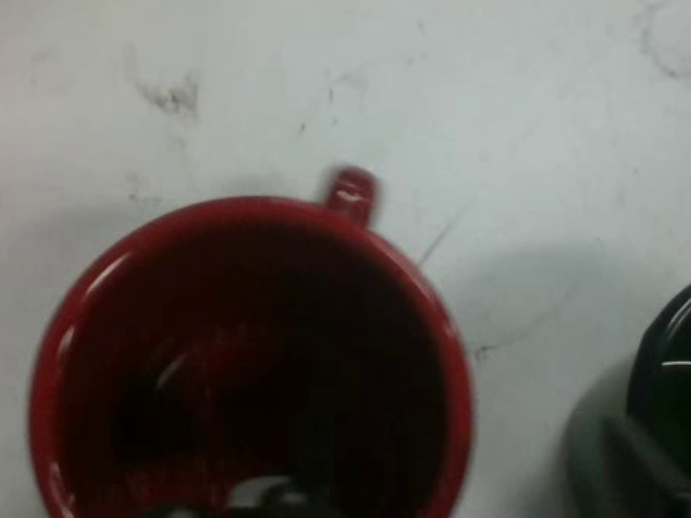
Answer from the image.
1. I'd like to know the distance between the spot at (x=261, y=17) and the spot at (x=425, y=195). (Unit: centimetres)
About 8.8 centimetres, straight-line.
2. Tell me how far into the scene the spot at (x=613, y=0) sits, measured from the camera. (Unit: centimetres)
Maybe 33.9 centimetres.
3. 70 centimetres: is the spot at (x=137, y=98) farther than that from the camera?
No
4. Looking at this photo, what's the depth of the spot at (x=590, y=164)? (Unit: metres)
It's about 0.318 metres away.
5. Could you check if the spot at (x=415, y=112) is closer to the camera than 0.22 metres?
No
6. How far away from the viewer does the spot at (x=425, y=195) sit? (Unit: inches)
Looks like 12.3 inches.
